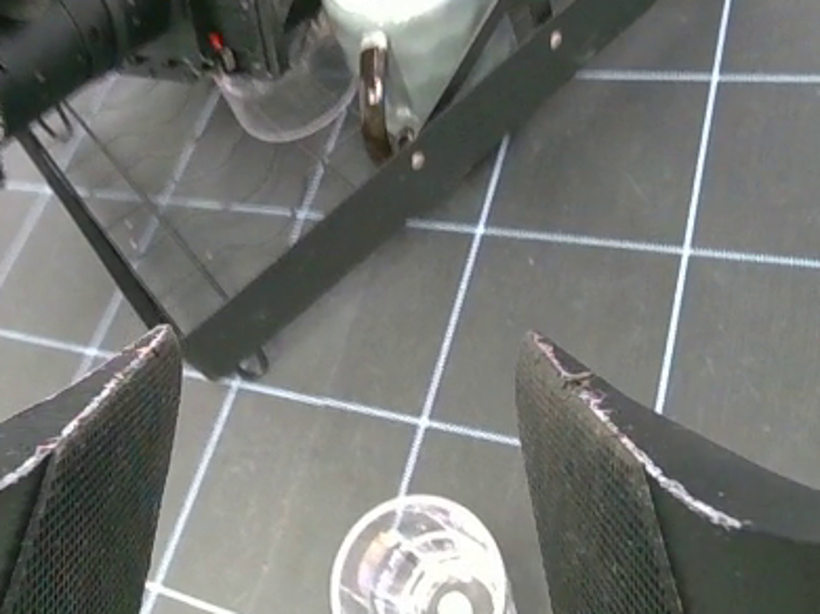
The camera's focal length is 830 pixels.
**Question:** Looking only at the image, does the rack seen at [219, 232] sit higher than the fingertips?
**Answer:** Yes.

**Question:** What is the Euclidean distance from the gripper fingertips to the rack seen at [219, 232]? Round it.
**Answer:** Looks like 0.36 m.

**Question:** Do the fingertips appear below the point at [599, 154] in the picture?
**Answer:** Yes.

